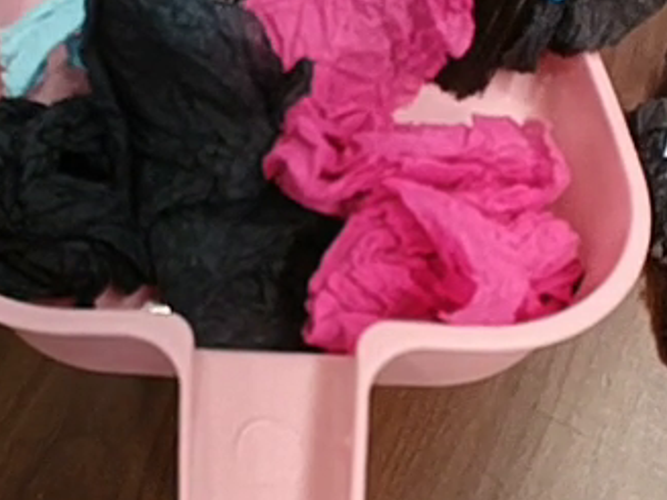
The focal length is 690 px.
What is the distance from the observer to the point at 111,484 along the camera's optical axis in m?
0.229

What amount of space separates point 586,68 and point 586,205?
32 mm

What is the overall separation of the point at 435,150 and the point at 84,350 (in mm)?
68

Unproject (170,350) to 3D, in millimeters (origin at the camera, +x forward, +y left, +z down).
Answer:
(92, 22, 14)

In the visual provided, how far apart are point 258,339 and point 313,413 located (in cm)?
2.7

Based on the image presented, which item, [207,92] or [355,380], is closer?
[355,380]

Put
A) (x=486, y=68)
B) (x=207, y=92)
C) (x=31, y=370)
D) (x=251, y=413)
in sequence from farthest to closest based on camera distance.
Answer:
(x=31, y=370) → (x=486, y=68) → (x=207, y=92) → (x=251, y=413)

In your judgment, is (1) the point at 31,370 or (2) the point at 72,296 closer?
(2) the point at 72,296

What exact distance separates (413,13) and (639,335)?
16.7cm

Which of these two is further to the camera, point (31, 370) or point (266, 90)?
point (31, 370)

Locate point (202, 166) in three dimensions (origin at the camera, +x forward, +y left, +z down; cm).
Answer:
(11.7, 2.3, -1.5)

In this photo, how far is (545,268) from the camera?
121 millimetres

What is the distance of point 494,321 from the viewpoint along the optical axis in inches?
4.31

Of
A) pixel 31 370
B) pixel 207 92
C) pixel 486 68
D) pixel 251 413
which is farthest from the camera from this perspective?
pixel 31 370

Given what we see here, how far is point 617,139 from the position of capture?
0.126 m

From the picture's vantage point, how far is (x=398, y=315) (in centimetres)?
11.4

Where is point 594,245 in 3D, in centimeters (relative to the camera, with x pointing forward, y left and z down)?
(12.3, -4.9, -0.1)

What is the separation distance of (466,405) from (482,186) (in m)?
0.132

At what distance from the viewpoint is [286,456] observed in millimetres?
92

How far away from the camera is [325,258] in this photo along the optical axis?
11.6 centimetres

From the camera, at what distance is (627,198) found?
0.118 meters

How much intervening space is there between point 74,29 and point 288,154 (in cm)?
5.6

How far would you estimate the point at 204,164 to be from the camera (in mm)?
117
